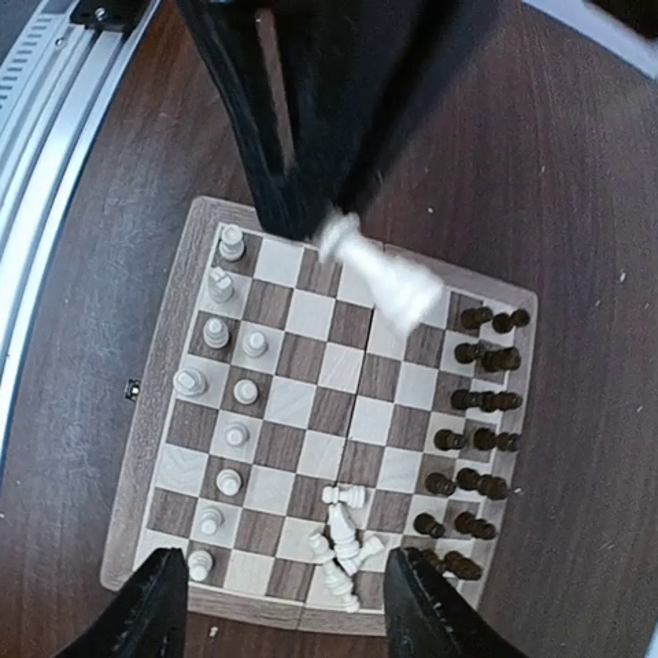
Q1. With respect to the gripper, is the white pawn at 199,561 located on the left or on the right?
A1. left

Q2. Is the target, the board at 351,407, left or right of where the fingers are?
A2. right

Q3. Would moving the gripper 320 mm in its pointing direction leave it still before the board? True or false?
A3. False

Q4. How far is the white pawn at 199,561 beyond where the jaws currently end, along the gripper axis? Report lengths in mm.
A4. 128

